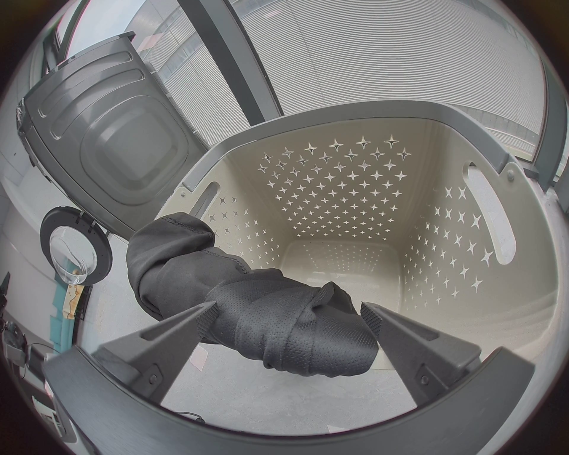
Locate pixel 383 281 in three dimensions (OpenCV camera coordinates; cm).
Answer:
(24.4, 13.2, 32.9)

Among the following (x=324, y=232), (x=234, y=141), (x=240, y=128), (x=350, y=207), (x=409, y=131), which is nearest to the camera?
(x=409, y=131)

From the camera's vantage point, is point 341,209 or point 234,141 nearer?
point 234,141

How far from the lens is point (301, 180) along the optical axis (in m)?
0.297

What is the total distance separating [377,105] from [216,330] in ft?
0.952

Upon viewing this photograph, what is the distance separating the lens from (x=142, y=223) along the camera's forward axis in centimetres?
30.5

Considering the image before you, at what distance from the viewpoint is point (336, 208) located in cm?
32.9

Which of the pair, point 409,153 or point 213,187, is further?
point 213,187

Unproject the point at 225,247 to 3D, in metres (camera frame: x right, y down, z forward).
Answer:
(-0.113, 0.037, 0.281)

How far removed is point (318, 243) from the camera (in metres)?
0.441

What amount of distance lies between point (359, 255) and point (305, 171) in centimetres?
26.2

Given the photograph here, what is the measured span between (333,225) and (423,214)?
205mm

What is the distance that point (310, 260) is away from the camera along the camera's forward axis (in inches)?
16.88

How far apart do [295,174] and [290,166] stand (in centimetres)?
1.8

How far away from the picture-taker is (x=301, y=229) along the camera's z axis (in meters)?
0.429

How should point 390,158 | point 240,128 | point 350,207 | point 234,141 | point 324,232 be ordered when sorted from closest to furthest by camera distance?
1. point 390,158
2. point 234,141
3. point 350,207
4. point 324,232
5. point 240,128

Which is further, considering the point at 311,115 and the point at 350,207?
the point at 350,207

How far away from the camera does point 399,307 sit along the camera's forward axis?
11.10 inches

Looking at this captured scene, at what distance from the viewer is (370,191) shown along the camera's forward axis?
0.259 m

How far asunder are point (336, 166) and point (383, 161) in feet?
0.258

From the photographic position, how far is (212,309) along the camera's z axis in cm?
8.9

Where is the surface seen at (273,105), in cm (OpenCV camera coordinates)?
(-4.5, -47.7, 50.5)

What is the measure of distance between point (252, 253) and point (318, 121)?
0.948 feet
